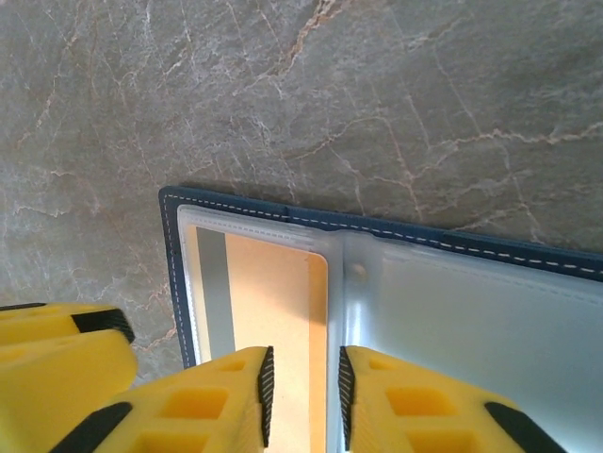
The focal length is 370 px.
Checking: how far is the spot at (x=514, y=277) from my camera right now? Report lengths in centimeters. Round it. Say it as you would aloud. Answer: Eight centimetres.
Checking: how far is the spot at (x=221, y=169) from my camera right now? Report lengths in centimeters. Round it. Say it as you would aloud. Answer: Twelve centimetres.
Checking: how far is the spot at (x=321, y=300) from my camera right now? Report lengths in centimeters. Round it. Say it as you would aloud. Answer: Eleven centimetres.
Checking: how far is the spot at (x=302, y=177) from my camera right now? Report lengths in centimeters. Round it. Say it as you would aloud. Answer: Eleven centimetres.
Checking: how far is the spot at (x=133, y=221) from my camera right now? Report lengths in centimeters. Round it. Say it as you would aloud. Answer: Sixteen centimetres.
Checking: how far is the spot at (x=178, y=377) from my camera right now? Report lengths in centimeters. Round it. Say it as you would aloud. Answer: Seven centimetres.
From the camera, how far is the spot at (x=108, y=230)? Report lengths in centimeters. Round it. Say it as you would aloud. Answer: Seventeen centimetres.
